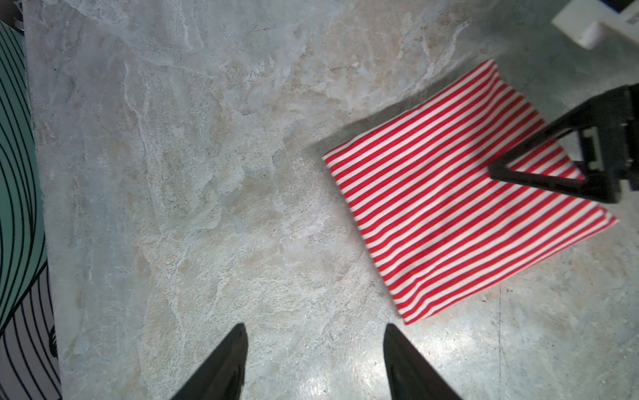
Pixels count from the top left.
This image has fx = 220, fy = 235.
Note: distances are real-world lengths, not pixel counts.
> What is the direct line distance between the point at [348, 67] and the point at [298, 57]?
Approximately 6.1 cm
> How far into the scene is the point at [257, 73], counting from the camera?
Approximately 26.8 cm
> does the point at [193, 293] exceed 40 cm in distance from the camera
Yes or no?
No
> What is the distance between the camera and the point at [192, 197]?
Approximately 25.0 cm
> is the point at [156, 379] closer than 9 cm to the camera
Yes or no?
No
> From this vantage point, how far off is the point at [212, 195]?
Approximately 25.0 cm
